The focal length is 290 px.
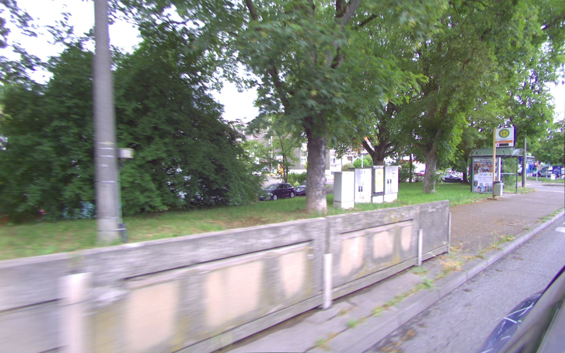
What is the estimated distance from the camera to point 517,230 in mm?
7201

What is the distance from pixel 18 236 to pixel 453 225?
9277mm

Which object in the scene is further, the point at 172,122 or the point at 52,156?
the point at 172,122

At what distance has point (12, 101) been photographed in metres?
6.75

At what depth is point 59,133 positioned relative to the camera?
6.83 metres

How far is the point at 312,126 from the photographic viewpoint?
23.7 feet

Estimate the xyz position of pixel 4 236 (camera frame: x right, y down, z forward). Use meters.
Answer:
(-4.71, 1.04, 5.02)

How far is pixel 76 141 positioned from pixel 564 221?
1514 centimetres

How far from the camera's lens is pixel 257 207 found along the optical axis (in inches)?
365

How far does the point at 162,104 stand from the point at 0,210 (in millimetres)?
5700

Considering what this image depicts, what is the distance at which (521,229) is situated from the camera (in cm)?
742

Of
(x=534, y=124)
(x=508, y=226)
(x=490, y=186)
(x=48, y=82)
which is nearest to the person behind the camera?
(x=48, y=82)

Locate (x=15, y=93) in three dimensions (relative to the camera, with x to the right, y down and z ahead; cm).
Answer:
(-581, -169, 646)

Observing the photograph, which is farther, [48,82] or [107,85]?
[48,82]

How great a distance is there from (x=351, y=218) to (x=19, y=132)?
843 cm

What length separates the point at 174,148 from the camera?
25.5ft

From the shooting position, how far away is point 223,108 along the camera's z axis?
41.0 feet

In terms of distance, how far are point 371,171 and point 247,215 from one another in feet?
18.1

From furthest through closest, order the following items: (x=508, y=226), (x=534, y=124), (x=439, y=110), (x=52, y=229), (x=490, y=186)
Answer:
(x=534, y=124), (x=490, y=186), (x=439, y=110), (x=508, y=226), (x=52, y=229)

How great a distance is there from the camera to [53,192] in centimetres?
708

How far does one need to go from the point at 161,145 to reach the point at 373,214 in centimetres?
580

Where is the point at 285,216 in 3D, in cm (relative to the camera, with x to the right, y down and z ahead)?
(17, 104, 720)
